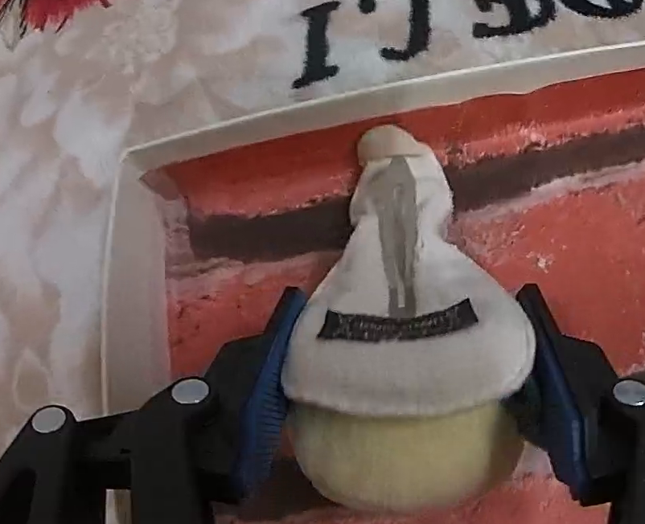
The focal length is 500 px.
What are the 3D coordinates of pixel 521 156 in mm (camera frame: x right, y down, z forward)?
(66, -35, 154)

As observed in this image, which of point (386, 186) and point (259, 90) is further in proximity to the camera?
point (259, 90)

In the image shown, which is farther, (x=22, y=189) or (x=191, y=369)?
(x=22, y=189)

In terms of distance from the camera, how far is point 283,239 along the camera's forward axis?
0.526 ft

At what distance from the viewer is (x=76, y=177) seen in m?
0.191

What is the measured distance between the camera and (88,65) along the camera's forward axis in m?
0.222

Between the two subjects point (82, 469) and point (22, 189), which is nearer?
point (82, 469)

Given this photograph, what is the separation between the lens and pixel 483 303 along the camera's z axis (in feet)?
0.324

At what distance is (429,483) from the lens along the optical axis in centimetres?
8.5

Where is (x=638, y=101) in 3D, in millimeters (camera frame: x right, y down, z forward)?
(116, -57, 150)

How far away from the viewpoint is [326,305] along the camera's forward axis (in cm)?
11.0

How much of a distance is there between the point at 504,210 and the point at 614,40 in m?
0.097

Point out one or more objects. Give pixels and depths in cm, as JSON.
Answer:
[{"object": "floral blanket", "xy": [167, 2], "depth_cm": 23.1}, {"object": "brick-patterned box", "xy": [143, 178], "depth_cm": 15.5}]

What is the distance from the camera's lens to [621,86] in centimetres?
14.5

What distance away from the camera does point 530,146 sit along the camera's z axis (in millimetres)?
155

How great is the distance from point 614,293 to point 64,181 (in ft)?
0.696

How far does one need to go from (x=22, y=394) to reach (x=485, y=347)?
16.3 cm

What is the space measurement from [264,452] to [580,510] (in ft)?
0.298
